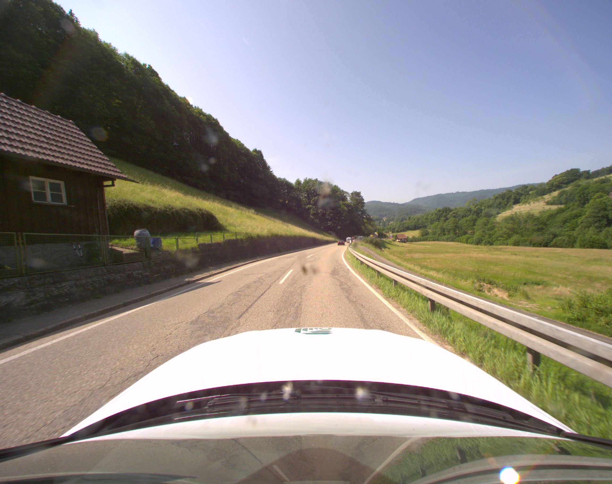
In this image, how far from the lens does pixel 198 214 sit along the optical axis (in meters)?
19.2

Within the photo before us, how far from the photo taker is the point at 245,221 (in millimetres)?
27633

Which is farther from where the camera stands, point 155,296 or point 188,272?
point 188,272

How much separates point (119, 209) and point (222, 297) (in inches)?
422

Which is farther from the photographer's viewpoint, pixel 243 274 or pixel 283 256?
pixel 283 256

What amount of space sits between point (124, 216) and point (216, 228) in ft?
28.5

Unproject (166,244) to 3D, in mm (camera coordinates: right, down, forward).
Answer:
(-6349, 181, 10105)

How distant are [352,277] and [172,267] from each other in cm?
780

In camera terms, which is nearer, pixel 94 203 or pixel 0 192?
pixel 0 192

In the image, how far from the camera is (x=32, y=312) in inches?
190

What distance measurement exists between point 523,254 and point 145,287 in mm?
98276

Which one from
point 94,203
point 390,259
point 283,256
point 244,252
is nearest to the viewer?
point 94,203

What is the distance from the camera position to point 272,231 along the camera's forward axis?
28.9 metres

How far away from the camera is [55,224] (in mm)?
7241

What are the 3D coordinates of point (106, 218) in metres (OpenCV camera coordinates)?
(-7.87, -0.84, 8.85)

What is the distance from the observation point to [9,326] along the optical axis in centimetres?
436

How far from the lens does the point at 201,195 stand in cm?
4358

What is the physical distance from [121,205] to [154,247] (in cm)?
549

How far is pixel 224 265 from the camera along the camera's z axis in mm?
14880

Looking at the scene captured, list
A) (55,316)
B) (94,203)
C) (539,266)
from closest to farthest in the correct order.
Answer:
(55,316)
(94,203)
(539,266)

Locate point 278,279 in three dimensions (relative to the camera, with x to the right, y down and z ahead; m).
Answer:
(-1.29, 1.54, 9.20)

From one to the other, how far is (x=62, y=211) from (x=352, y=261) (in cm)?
1276

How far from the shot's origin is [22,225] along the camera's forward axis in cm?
650
